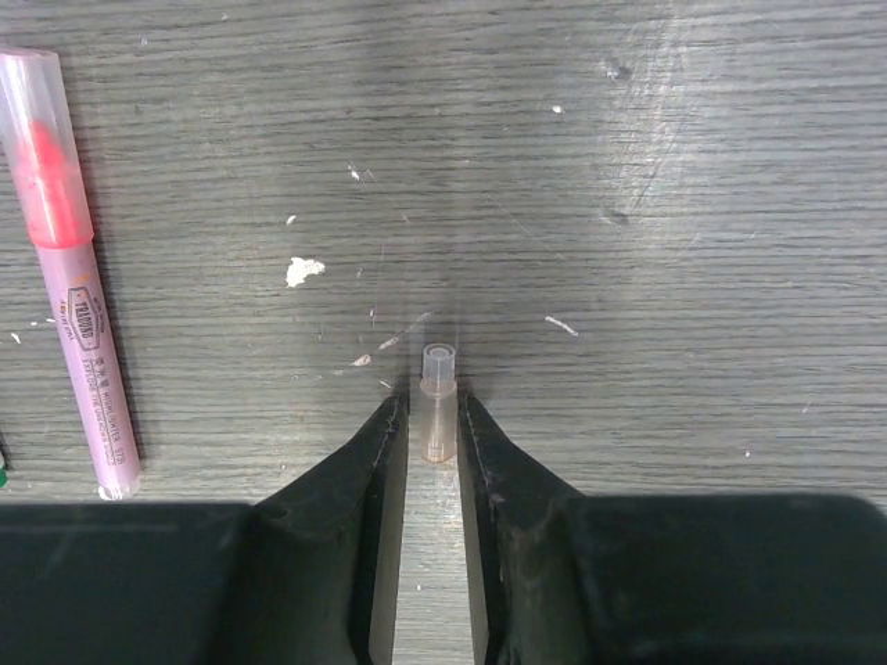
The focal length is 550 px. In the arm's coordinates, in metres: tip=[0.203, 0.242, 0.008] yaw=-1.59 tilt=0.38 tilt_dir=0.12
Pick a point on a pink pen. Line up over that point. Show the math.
Pink pen: at (35, 121)
Going straight down, the gripper lands at: (428, 404)
Offset right in the picture ≈ -0.076 m
Offset up in the picture ≈ 0.074 m
Picture right, in the arm's axes = (cos(yaw), sin(yaw)) = (cos(-1.59), sin(-1.59)) = (-0.019, -1.000)
Picture up, in the arm's axes = (-sin(yaw), cos(yaw)) = (1.000, -0.019)
Move = offset right × picture right + offset up × picture up = -0.076 × (-0.019, -1.000) + 0.074 × (1.000, -0.019) = (0.075, 0.075) m
New position = tip + move = (0.203, 0.242) + (0.075, 0.075) = (0.278, 0.317) m
Distance to move = √(0.075² + 0.075²) = 0.106 m
Lined up before moving (within 0.02 m)? 0.106 ≥ 0.02, so no
